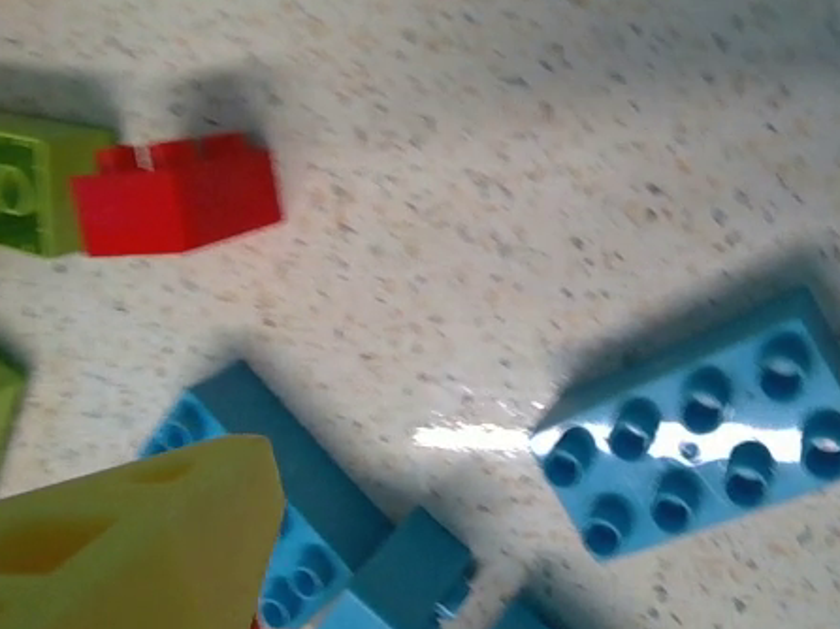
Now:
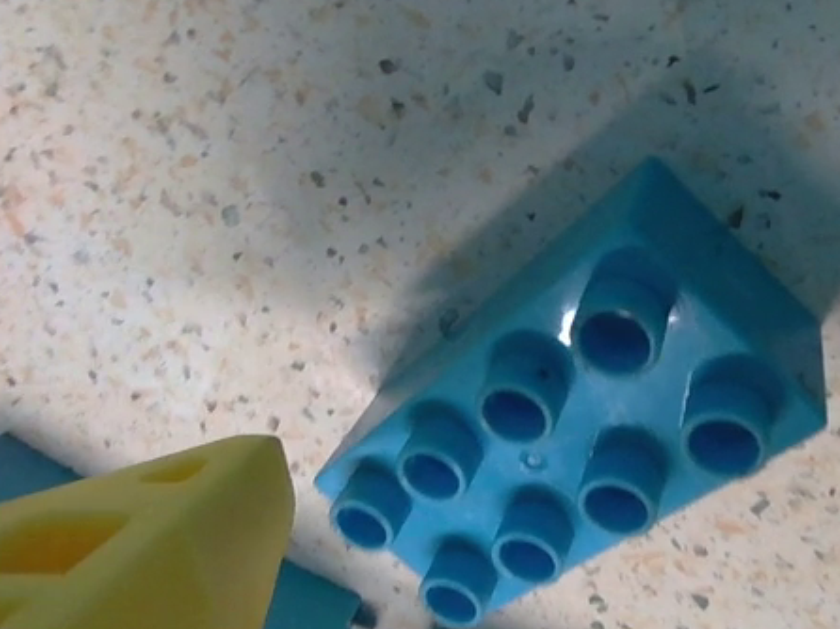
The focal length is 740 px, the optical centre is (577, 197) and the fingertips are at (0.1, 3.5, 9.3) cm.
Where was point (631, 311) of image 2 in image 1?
[789, 369]
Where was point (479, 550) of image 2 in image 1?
[627, 508]
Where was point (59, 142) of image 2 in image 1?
[404, 174]
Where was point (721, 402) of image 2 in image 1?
[829, 436]
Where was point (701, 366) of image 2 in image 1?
[815, 415]
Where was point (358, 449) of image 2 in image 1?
[571, 420]
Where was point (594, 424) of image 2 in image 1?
[738, 436]
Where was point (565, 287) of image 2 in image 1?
[745, 346]
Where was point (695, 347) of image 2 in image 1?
[815, 402]
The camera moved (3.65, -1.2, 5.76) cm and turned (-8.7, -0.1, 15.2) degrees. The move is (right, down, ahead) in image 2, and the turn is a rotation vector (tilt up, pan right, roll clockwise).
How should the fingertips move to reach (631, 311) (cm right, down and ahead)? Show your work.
Match in image 1: (789, 369)
Lens distortion: small
Corrected for the turn = (789, 369) rotated by (8.7, 0.1, -15.2) degrees = (809, 195)
Parallax in x = 809 - 631 = 178 px
Pixels from centre = 809 - 577 = 232 px
Depth = (focal length * move right - pixels from centre * move ahead) / parallax = (740 * 3.65 - 232 * 5.76) / 178 = (2701 - 1336.32) / 178 = 1364.68 / 178 = 7.7 cm
Right of the camera = (x - centre x) * depth / focal length = (631 - 577) * 7.7 / 740 = 0.6 cm
Down from the camera = (y - centre y) * depth / focal length = (311 - 197) * 7.7 / 740 = 1.2 cm
Offset = (right, down, depth) - fingertips = (0.6, 1.2, 7.7) - (0.1, 3.5, 9.3) = (0.5, -2.3, -1.6) cm
Between the fingers? no
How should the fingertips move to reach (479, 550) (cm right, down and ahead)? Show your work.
Match in image 1: (627, 508)
Lens distortion: small
Corrected for the turn = (627, 508) rotated by (8.7, 0.1, -15.2) degrees = (687, 362)
Parallax in x = 687 - 479 = 208 px
Pixels from centre = 687 - 577 = 110 px
Depth = (focal length * move right - pixels from centre * move ahead) / parallax = (740 * 3.65 - 110 * 5.76) / 208 = (2701 - 633.6) / 208 = 2067.4 / 208 = 9.9 cm
Right of the camera = (x - centre x) * depth / focal length = (479 - 577) * 9.9 / 740 = -1.3 cm
Down from the camera = (y - centre y) * depth / focal length = (550 - 197) * 9.9 / 740 = 4.7 cm
Offset = (right, down, depth) - fingertips = (-1.3, 4.7, 9.9) - (0.1, 3.5, 9.3) = (-1.4, 1.2, 0.6) cm
Between the fingers? maybe
